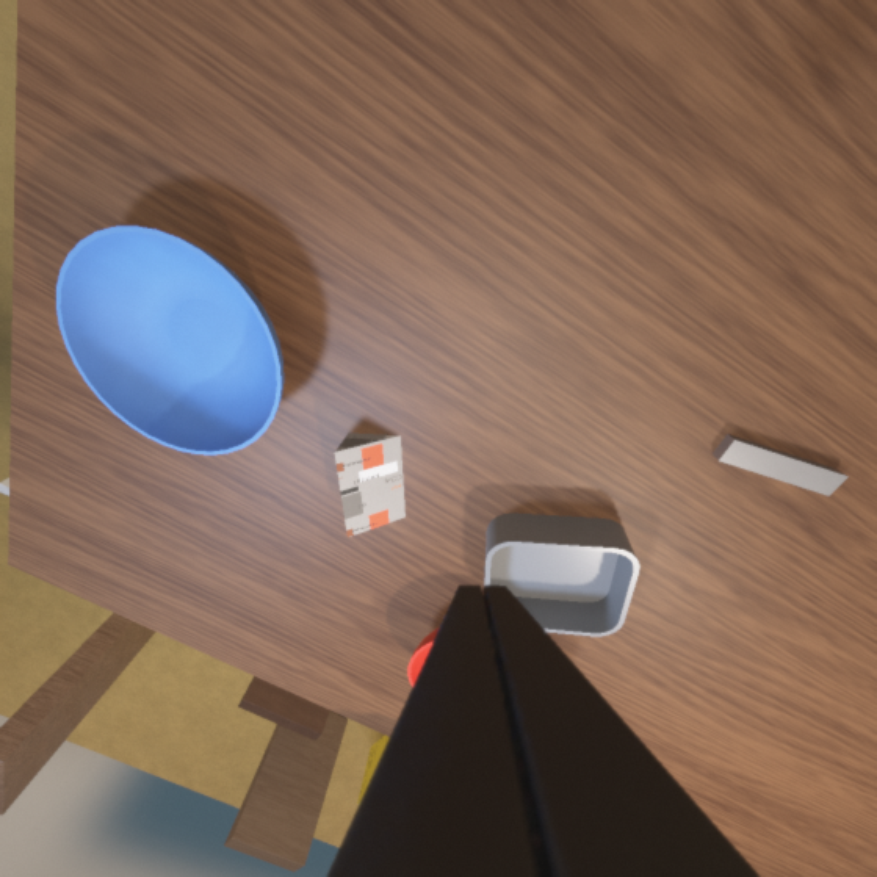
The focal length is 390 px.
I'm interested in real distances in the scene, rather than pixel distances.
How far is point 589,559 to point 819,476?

about 0.180 meters

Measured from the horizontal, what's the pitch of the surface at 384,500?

about 36 deg

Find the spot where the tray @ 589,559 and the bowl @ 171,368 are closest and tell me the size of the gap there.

about 0.200 meters

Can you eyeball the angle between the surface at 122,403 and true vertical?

about 20 deg

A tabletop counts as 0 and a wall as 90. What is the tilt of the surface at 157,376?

about 37 deg

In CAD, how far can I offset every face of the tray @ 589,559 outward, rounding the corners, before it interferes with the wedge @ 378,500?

about 0.077 meters

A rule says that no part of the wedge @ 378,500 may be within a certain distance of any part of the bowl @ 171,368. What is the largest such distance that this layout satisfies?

about 0.051 meters

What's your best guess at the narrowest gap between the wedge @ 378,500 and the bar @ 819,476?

about 0.245 meters

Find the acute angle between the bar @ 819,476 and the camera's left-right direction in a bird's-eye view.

about 16 deg

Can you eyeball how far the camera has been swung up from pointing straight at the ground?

about 29 deg

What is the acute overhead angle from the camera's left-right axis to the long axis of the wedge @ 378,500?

about 90 deg

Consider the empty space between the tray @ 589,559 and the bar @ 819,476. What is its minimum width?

about 0.092 meters

